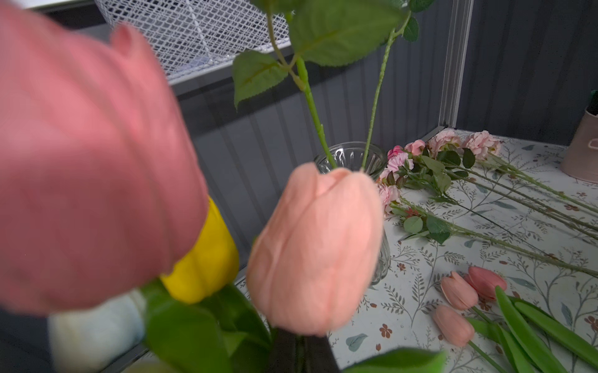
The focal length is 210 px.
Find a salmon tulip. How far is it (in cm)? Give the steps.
Pixel: (459, 293)
Edges: (449, 301), (467, 282)
Size in pixels = √((467 − 449)² + (301 − 282)²) = 26 px
Real size ≈ 3.5 cm
Distance = focal length × real size / size in pixels = 210 × 3.5 / 26 = 28.3 cm
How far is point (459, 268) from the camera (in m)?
0.34
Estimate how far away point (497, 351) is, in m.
0.26
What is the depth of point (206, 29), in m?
0.22
